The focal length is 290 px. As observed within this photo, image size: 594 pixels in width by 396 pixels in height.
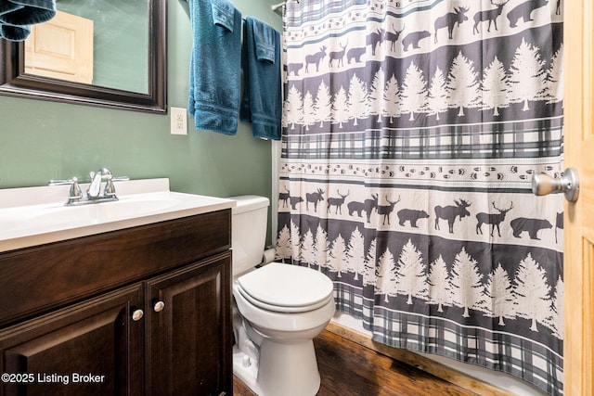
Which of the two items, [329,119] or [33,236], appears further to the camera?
[329,119]

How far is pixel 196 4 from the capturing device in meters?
1.29

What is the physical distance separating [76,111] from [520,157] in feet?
5.46

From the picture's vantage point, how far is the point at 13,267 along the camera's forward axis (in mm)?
592

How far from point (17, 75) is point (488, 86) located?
167 centimetres

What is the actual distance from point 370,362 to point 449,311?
0.48m

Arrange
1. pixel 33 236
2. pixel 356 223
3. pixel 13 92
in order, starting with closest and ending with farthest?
pixel 33 236 < pixel 13 92 < pixel 356 223

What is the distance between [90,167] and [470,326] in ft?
5.44

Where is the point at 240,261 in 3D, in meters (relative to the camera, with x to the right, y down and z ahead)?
(-0.28, 0.31, 1.45)

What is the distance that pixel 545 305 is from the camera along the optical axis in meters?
1.08

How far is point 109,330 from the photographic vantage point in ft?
2.47

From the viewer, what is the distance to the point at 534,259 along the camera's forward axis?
1094mm

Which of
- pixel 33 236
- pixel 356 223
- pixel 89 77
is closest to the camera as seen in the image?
pixel 33 236

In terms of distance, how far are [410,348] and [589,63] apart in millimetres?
1282

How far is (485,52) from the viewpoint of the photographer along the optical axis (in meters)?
1.15

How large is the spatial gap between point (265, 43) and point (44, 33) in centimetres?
99

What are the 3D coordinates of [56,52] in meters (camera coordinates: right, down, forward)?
(-0.86, -0.52, 1.04)

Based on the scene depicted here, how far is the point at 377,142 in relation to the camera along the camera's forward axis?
1.44 meters

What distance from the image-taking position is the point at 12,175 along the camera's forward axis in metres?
0.96

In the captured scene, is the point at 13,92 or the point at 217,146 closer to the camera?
the point at 13,92

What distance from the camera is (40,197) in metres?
0.99

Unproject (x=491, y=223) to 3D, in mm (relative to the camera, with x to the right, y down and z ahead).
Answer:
(771, 103, 1159)

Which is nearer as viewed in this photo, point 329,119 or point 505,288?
point 505,288
